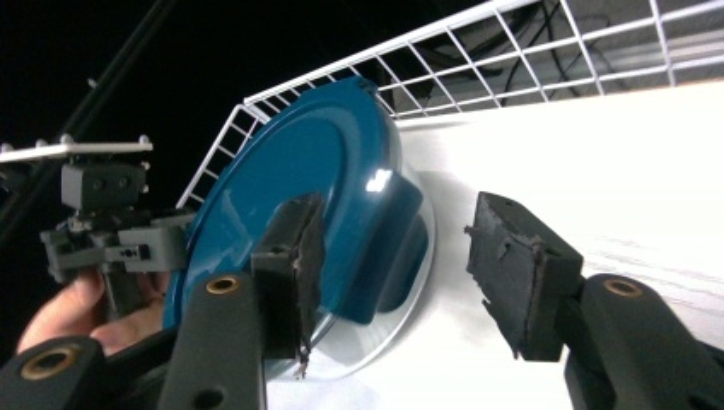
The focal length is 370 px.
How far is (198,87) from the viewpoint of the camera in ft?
3.664

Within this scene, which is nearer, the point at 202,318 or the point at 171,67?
the point at 202,318

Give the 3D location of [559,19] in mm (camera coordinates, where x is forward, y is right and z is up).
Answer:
(1332, 716, 669)

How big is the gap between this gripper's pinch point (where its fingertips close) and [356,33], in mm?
1473

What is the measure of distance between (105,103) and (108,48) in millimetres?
147

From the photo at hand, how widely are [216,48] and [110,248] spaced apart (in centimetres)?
106.7

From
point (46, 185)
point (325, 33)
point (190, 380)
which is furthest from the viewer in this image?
point (325, 33)

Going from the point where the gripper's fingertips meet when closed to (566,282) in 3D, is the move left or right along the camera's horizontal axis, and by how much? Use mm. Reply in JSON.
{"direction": "right", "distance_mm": 31}

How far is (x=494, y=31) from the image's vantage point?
1510 mm

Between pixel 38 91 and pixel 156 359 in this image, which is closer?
pixel 156 359

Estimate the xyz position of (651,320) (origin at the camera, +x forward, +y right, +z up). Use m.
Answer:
(0.060, 0.047, -0.019)

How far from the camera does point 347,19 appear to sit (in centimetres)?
139.8

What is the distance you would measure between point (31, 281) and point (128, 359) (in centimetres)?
115.8

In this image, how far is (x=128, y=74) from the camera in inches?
39.48

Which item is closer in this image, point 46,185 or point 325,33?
point 46,185

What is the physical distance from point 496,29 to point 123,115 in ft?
4.528

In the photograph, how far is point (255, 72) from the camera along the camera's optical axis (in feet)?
4.007

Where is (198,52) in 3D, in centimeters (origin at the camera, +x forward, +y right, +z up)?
(110.3, -48.5, 45.6)

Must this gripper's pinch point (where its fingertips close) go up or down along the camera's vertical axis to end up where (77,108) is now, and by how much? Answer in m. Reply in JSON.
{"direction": "up", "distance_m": 0.258}

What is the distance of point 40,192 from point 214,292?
112.0 centimetres

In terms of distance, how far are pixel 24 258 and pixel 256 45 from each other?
86.9 cm

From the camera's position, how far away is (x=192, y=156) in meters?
1.128

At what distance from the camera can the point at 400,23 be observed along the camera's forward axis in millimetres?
1454

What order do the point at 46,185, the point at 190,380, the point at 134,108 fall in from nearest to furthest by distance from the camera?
the point at 190,380, the point at 46,185, the point at 134,108

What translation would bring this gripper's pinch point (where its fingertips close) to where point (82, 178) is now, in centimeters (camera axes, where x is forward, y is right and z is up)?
(14.5, -20.4, 2.5)

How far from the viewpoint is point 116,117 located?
1.001 meters

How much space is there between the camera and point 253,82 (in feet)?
4.003
